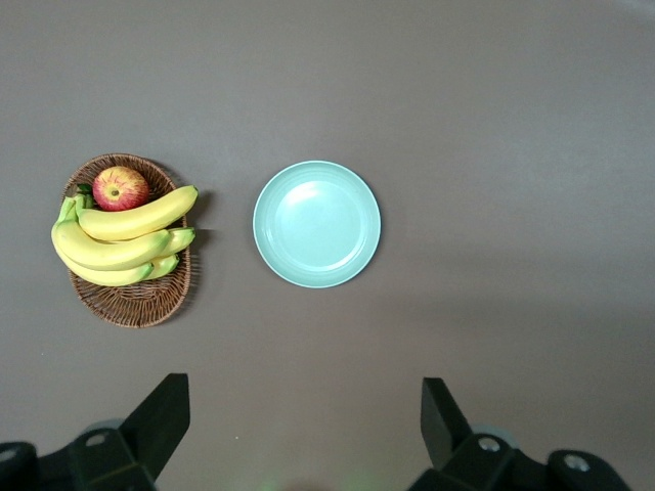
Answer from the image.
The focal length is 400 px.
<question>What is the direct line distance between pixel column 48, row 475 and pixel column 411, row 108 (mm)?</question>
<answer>~612 mm</answer>
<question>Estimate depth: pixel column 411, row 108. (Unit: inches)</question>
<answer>~24.0 in</answer>
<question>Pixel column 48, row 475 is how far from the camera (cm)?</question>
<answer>~9.8 cm</answer>
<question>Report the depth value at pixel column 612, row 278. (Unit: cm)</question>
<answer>~62.9 cm</answer>
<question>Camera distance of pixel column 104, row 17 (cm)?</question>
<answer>~61.0 cm</answer>
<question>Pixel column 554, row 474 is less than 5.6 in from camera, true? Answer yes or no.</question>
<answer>yes</answer>
